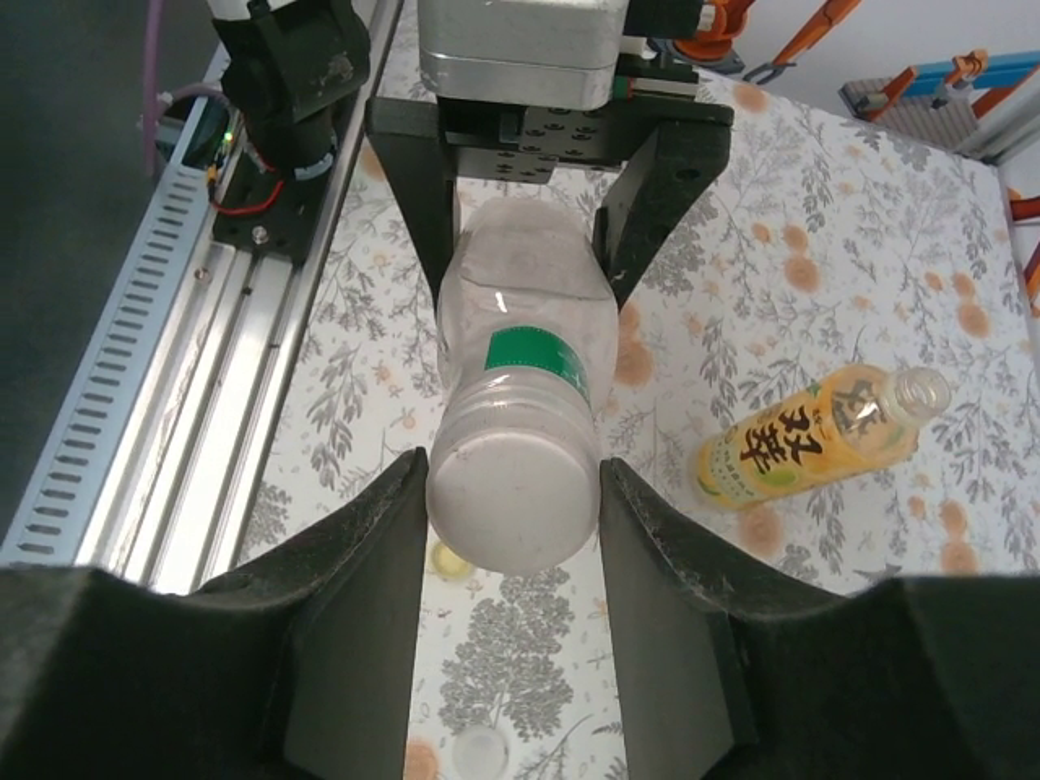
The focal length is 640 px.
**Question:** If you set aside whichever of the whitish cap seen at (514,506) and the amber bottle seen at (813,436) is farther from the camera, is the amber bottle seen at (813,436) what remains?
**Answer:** No

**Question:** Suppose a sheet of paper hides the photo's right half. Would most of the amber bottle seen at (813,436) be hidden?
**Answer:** Yes

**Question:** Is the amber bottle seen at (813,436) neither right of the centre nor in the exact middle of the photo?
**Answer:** No

